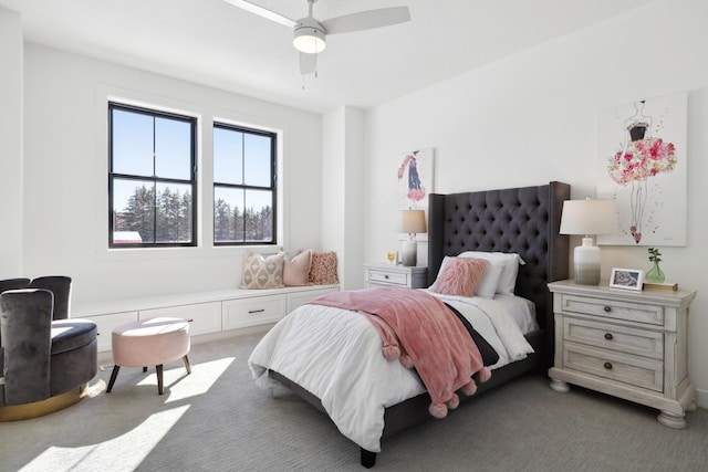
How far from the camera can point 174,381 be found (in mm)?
2857

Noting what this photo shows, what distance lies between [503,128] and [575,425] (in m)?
2.52

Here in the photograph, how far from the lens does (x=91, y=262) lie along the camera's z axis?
3646 millimetres

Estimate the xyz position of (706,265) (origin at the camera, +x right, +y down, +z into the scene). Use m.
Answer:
(2.30, 0.20, 2.48)

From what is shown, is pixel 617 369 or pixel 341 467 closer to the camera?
pixel 341 467

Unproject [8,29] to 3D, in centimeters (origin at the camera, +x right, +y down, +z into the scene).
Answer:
(-259, -155, 284)

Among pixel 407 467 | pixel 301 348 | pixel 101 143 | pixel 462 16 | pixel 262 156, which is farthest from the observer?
pixel 262 156

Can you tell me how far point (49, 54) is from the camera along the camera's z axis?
343cm

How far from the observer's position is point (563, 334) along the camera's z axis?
2.71 m

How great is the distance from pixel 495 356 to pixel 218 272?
3.22 metres

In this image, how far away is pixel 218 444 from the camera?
6.66 ft

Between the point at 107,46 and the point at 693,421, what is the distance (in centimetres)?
521

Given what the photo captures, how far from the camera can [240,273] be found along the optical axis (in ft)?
15.1

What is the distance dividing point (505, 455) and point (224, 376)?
6.83 ft

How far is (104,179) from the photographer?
3.71 meters

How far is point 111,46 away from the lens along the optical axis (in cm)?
338

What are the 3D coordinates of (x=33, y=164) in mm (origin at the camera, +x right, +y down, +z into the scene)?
(-2830, -635, 3354)

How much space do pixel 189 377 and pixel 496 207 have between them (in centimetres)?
298

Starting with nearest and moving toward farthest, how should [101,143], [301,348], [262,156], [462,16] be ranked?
[301,348], [462,16], [101,143], [262,156]

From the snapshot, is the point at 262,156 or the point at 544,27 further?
the point at 262,156

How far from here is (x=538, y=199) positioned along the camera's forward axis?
10.4 ft

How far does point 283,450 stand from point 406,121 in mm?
3694
